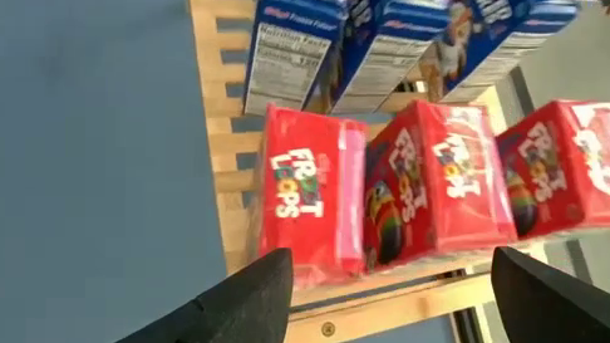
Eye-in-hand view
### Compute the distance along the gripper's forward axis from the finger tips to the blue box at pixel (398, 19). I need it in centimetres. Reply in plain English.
Moving straight along its axis, the tool tip reaches the level of the blue box at pixel (398, 19) after 14 cm.

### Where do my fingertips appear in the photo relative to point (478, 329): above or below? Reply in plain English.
In the photo, the fingertips are above point (478, 329).

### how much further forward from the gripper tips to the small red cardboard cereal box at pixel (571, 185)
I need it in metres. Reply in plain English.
Along where the gripper points, the separation between its tips and the small red cardboard cereal box at pixel (571, 185) is 0.12 m.

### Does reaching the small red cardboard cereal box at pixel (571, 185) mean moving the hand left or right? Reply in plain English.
Relative to the gripper, the small red cardboard cereal box at pixel (571, 185) is on the right.

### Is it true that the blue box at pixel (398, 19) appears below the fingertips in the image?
No.

